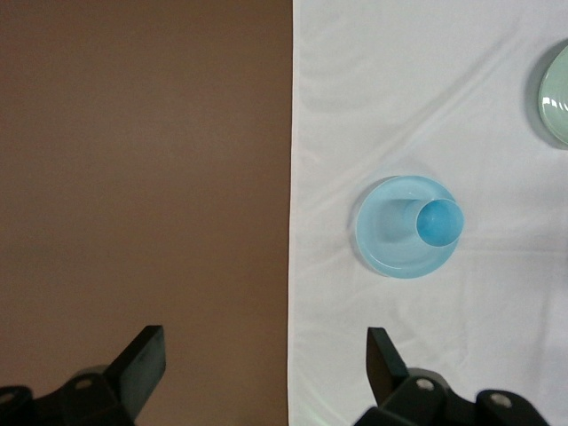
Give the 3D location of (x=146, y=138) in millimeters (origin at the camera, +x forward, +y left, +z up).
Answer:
(591, 241, 134)

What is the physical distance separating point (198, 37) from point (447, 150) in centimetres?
46.2

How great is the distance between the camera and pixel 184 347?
25.73 inches

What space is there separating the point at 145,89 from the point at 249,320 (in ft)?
1.471

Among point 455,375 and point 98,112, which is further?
point 455,375

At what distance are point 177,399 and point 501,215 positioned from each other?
703 millimetres

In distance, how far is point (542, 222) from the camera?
2.005ft

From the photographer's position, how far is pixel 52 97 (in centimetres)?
57.9

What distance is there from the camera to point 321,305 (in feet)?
2.093

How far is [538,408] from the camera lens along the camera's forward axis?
670 mm

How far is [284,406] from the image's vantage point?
67.4 centimetres

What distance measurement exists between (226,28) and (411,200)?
42.4 centimetres

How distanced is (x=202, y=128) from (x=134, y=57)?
6.30 inches

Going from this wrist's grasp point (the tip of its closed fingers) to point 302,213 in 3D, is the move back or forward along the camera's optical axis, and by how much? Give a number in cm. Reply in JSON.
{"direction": "forward", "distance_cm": 44.5}

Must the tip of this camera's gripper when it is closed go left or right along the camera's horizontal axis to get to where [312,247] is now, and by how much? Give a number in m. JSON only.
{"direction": "right", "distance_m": 0.057}

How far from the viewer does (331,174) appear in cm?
59.8

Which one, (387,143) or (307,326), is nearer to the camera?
(387,143)

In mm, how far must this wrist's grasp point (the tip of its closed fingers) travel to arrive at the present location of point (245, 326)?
507

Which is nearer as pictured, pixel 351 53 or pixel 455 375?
pixel 351 53

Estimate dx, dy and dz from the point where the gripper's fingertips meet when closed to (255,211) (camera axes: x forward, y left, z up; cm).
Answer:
(44.6, 4.6, 7.1)

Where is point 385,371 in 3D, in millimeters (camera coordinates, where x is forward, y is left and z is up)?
(118, -34, -53)

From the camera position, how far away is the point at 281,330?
2.122 ft

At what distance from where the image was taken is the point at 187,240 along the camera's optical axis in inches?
24.38

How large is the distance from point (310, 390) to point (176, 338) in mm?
278

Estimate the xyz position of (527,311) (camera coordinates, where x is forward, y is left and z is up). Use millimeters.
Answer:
(639, -451, -178)
